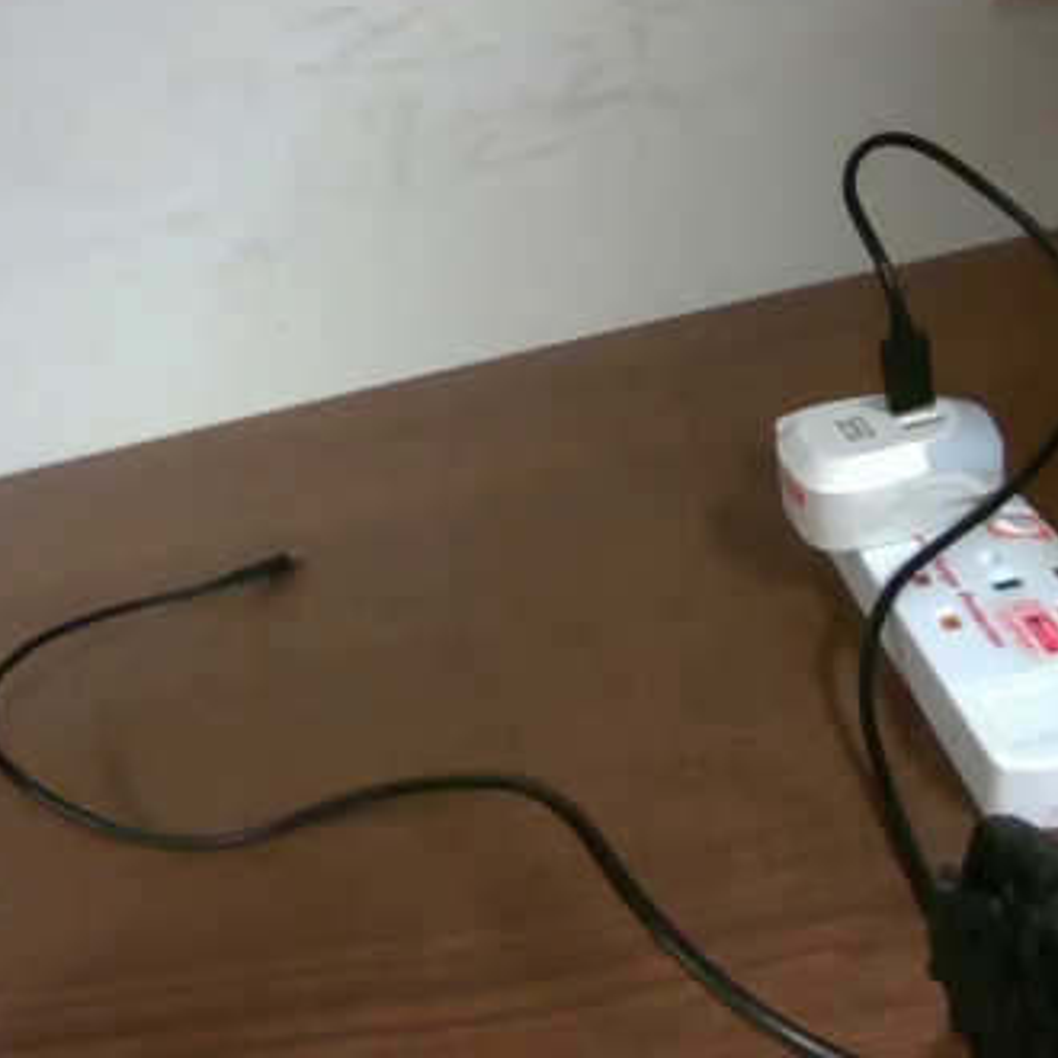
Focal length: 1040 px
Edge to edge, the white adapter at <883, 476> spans 0.049 m.
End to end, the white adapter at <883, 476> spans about 0.071 m.
